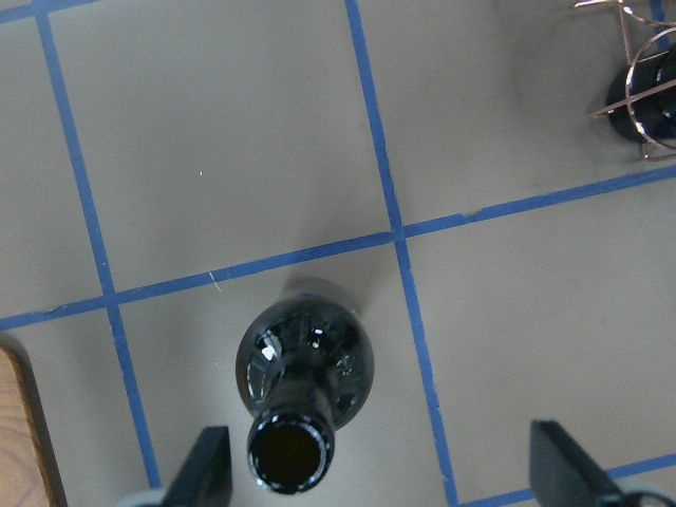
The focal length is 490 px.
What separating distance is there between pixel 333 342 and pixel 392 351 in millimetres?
173

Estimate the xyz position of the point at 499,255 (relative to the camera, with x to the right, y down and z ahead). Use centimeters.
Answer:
(12.7, 0.4, 39.9)

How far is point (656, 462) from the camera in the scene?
16.19 inches

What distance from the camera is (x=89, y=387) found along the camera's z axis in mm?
402

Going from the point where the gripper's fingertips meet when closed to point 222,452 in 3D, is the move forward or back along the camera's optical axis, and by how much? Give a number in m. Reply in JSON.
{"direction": "back", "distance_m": 0.024}

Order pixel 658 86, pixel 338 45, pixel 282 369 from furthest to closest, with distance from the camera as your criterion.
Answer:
pixel 338 45, pixel 658 86, pixel 282 369

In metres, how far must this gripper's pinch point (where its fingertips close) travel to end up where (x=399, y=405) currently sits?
0.257

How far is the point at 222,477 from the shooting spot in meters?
0.136

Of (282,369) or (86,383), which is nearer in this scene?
(282,369)

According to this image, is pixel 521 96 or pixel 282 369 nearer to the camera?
pixel 282 369

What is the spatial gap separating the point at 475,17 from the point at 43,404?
47.3 centimetres

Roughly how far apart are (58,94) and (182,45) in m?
0.107

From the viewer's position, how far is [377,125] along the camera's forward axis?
0.393m

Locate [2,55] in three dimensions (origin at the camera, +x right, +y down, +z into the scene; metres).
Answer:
(-0.273, -0.156, 0.386)

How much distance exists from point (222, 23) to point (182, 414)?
0.319m

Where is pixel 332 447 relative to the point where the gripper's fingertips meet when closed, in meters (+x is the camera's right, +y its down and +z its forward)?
(-0.015, 0.006, 0.004)

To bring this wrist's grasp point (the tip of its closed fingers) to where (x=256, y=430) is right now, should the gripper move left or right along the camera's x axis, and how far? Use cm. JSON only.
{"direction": "left", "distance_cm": 4.0}

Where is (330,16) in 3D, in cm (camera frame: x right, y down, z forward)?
(-1.1, -18.6, 38.7)

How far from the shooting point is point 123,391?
40.2 cm

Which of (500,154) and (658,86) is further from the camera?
(500,154)

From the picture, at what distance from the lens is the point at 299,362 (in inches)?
8.75

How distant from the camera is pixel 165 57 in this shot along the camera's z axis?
1.272 ft

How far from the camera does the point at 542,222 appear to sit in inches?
15.69

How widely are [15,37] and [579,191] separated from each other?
0.470 metres

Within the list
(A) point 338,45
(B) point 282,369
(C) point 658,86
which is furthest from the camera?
(A) point 338,45

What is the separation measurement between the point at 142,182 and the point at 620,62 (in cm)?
39.8

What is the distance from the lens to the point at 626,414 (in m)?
0.408
